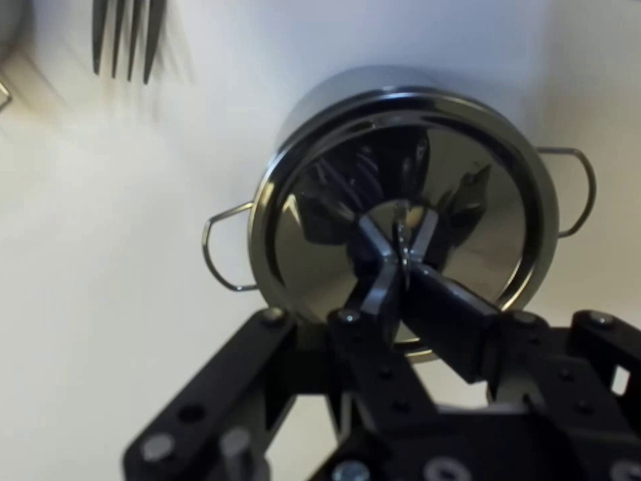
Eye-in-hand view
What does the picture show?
A black robotic gripper reaches over a shiny metal pot with two wire handles on a white surface, with a fork nearby.
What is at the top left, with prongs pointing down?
A metal fork
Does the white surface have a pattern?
No, it looks plain, with only soft shadows on it.
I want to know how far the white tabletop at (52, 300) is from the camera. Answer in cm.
24.2
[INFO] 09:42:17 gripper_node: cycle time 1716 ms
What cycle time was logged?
1716 ms
